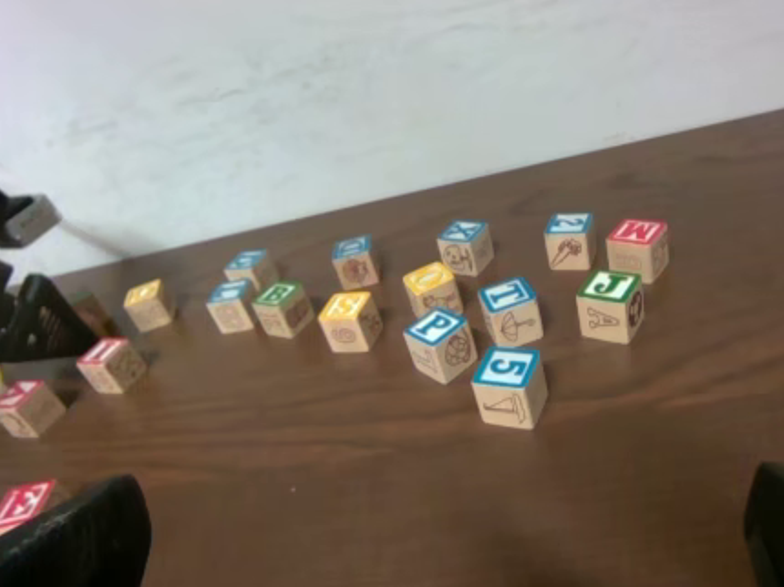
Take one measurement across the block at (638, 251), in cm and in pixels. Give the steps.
Actual size: about 3.8 cm
Endpoints: (608, 251), (668, 251)
Size in pixels = 668 - 608 = 60 px
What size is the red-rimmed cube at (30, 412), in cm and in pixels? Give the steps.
Actual size: about 3.7 cm
Endpoints: (11, 389), (45, 429)
Size in pixels = sqrt((45 - 11)^2 + (429 - 389)^2) = 52 px
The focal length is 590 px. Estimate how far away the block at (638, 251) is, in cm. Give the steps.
Distance = focal length * actual size / size in pixels = 590 * 3.8 / 60 = 37.4 cm
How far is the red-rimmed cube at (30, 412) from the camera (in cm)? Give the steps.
Distance = focal length * actual size / size in pixels = 590 * 3.7 / 52 = 42.0 cm
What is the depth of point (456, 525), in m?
0.275
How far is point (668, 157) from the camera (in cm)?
53.5
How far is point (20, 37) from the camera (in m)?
0.541
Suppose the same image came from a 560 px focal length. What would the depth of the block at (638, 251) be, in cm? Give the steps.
Distance = focal length * actual size / size in pixels = 560 * 3.8 / 60 = 35.5 cm
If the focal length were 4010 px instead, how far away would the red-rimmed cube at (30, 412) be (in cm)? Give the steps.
Distance = focal length * actual size / size in pixels = 4010 * 3.7 / 52 = 285.3 cm
